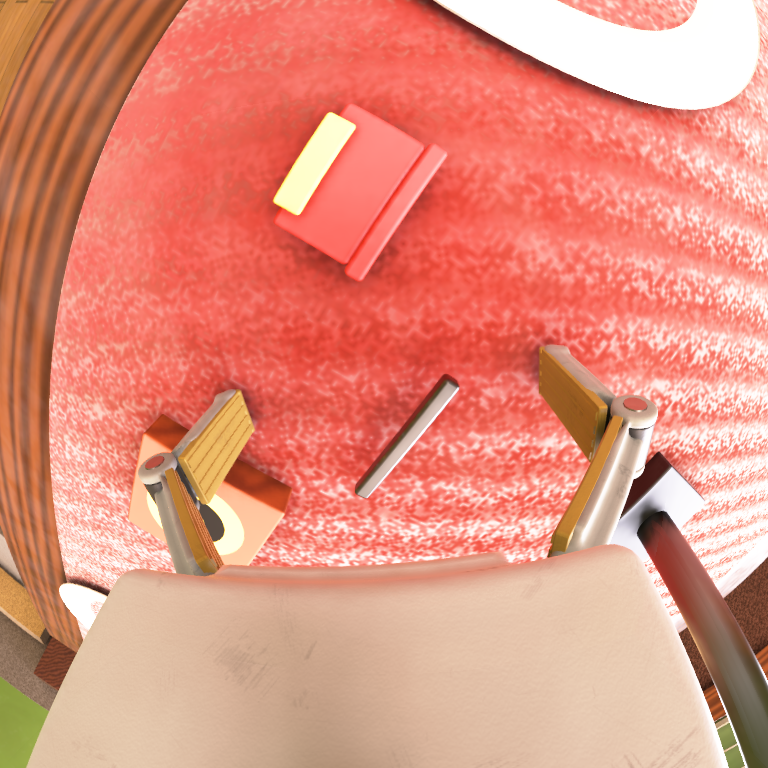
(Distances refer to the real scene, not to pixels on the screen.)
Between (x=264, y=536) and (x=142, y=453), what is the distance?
0.279 feet

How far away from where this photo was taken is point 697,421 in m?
0.185

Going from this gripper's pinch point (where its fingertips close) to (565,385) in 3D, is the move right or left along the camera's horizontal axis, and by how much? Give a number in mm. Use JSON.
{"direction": "right", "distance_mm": 69}

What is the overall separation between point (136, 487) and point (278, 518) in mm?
94

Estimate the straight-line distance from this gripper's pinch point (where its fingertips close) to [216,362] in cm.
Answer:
8.7

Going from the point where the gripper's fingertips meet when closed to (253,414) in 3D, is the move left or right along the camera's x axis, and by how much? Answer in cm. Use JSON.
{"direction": "left", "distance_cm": 7.0}

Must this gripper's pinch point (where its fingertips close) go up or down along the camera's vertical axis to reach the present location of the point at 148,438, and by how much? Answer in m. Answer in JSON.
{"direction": "down", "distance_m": 0.026}

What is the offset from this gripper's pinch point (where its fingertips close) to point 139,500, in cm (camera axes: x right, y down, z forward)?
(-15.6, 7.0, 1.8)

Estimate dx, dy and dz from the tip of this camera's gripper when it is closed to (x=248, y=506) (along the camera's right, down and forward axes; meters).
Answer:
(-0.076, 0.064, 0.013)

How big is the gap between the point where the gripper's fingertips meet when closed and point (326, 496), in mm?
81

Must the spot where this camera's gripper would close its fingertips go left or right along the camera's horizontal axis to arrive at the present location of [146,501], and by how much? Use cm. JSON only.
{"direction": "left", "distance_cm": 15.0}

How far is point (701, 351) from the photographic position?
0.538 feet

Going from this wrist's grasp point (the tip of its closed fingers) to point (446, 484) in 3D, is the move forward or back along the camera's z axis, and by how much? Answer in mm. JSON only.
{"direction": "forward", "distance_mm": 31}

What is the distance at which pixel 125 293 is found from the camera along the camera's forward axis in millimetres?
156

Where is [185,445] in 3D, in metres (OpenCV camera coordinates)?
(-0.079, 0.024, 0.131)

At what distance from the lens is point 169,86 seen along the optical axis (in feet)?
0.368

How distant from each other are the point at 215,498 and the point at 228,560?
59 millimetres

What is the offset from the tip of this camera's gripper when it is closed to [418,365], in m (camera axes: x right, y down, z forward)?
(0.014, -0.012, 0.000)

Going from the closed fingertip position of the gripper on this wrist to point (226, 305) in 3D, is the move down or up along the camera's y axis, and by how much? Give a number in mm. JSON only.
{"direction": "up", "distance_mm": 40}

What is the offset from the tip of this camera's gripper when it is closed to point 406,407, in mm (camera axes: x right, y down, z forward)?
(9, 9, 10)
